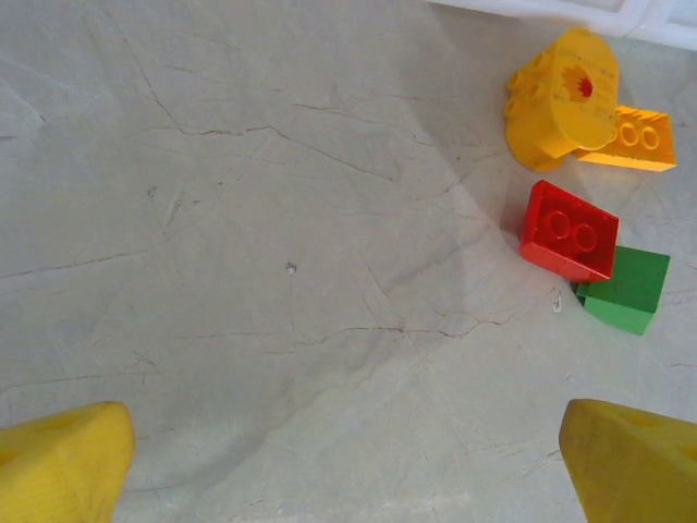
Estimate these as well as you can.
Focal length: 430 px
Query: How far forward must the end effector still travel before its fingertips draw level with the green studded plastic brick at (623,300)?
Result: 103 millimeters.
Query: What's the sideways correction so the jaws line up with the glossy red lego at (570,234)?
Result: Right: 105 millimeters.
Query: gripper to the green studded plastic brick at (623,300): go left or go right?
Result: Right.
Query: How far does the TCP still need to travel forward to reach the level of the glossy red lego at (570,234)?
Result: 114 millimeters.
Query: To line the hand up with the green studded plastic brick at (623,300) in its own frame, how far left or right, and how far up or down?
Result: Right: 132 millimeters, down: 31 millimeters.
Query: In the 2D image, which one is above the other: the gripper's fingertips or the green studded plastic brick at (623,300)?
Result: The green studded plastic brick at (623,300).
